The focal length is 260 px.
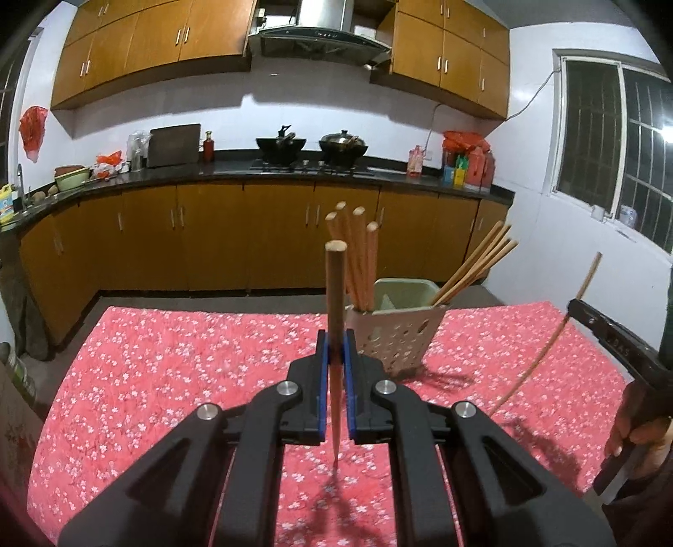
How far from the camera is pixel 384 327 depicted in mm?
290

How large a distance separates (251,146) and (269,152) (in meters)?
0.353

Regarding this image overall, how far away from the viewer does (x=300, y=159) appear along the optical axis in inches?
62.45

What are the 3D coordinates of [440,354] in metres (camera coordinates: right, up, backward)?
(0.186, -0.143, -0.418)

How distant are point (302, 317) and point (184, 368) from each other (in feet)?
0.759

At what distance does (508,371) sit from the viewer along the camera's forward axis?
381 mm

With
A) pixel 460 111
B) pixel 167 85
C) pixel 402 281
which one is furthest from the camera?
pixel 460 111

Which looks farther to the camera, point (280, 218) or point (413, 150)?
point (413, 150)

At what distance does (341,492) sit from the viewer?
0.205 metres

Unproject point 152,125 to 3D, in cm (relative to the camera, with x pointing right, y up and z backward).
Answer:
(-135.1, 109.7, -129.8)

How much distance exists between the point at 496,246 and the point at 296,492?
1.154ft

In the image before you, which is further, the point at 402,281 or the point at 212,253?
the point at 212,253

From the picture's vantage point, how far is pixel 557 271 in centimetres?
128.8

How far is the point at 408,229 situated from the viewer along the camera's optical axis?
1573mm

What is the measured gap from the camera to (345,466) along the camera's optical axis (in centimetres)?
23.6

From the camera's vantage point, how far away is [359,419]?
0.068 meters

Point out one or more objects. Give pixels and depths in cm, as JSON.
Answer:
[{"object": "utensil holder", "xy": [396, 333], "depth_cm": 30.4}, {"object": "floral tablecloth", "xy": [168, 358], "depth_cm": 32.7}]

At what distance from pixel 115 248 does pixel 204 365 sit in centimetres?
143.2
